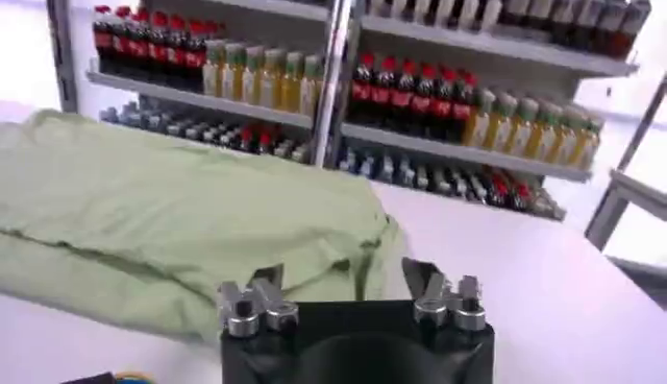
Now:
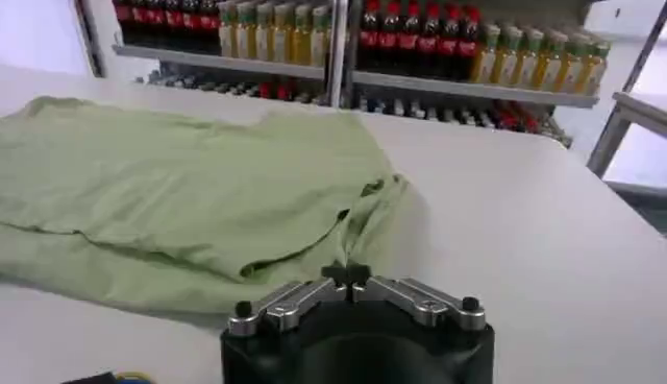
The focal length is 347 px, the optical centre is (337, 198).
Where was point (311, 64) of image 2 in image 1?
[298, 111]
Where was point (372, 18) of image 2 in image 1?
[366, 72]
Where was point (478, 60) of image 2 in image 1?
[472, 124]
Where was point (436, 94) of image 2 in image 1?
[426, 154]
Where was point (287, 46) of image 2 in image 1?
[275, 91]
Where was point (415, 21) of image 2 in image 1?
[409, 79]
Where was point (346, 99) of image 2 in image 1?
[333, 151]
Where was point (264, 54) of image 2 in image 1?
[249, 97]
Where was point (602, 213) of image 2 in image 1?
out of view
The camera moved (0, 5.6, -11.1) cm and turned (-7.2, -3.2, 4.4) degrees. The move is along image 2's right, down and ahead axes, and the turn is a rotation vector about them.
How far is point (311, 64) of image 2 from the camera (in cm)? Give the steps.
Same point in image 1: (298, 111)
Lens distortion: small
With the camera's turn undone = (298, 111) rotated by (7.2, 3.2, -4.4) degrees = (308, 66)
Disparity in x = 308 − 311 = -3 px, too small to triangulate
Depth by eye ≈ 133.4 cm
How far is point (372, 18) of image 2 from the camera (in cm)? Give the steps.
Same point in image 1: (366, 72)
Lens distortion: small
With the camera's turn undone = (366, 72) rotated by (7.2, 3.2, -4.4) degrees = (376, 16)
Disparity in x = 376 − 372 = 4 px, too small to triangulate
Depth by eye ≈ 122.8 cm
